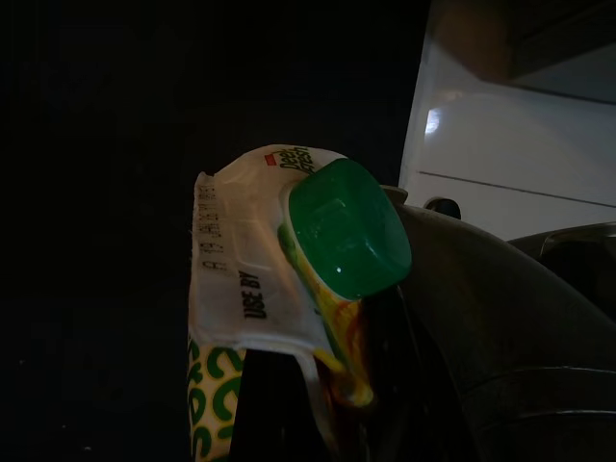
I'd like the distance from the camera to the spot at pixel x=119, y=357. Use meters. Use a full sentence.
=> The camera sees the spot at pixel x=119, y=357 at a depth of 0.451 m.
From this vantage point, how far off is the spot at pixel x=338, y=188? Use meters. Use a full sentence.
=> In camera coordinates, the spot at pixel x=338, y=188 has a depth of 0.069 m.
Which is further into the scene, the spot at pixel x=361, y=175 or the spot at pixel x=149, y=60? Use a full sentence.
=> Out of the spot at pixel x=361, y=175 and the spot at pixel x=149, y=60, the one further from the camera is the spot at pixel x=149, y=60.
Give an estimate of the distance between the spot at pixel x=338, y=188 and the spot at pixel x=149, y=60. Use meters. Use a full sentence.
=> The estimated distance from the spot at pixel x=149, y=60 to the spot at pixel x=338, y=188 is 0.434 m.
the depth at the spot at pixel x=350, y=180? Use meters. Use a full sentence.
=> The depth at the spot at pixel x=350, y=180 is 0.071 m.
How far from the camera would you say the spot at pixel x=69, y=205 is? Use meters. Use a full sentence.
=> The range from the camera to the spot at pixel x=69, y=205 is 0.426 m.
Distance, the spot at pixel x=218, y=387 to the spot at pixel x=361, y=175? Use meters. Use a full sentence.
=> The distance separating the spot at pixel x=218, y=387 and the spot at pixel x=361, y=175 is roughly 0.048 m.
